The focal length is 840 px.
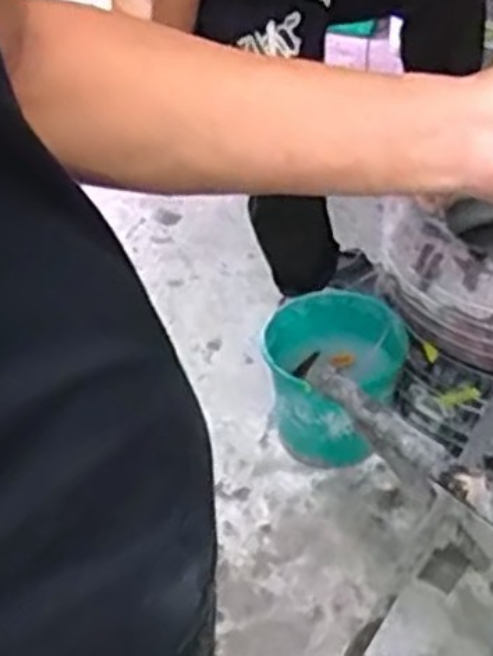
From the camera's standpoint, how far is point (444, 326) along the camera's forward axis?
160.5 cm

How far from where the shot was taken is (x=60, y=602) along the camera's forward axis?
1.013ft

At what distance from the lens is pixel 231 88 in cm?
42.9

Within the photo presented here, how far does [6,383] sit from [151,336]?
10.7 centimetres

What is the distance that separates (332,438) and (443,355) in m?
0.27

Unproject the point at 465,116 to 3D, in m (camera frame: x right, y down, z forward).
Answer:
(0.112, -0.107, 0.457)

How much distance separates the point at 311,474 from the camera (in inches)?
70.61

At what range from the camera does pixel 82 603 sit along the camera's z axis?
31.8 cm

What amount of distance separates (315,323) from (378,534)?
463 millimetres

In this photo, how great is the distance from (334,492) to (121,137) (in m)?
1.41

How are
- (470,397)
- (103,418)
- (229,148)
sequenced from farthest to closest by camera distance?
(470,397) > (229,148) > (103,418)

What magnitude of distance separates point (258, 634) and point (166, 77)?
1.28 m

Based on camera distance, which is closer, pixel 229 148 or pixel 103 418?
pixel 103 418

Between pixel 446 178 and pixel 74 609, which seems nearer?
pixel 74 609

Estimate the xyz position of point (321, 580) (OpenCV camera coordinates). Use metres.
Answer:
(0.144, 0.486, 1.590)

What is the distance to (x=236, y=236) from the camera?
2.46 meters

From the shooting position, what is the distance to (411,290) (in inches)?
64.25

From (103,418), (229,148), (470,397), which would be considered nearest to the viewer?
(103,418)

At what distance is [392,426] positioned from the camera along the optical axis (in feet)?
2.61

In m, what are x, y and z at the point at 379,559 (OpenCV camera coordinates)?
(0.258, 0.450, 1.611)

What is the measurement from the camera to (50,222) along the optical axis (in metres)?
0.32

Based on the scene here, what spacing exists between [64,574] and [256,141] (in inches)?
9.26

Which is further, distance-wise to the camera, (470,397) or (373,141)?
(470,397)
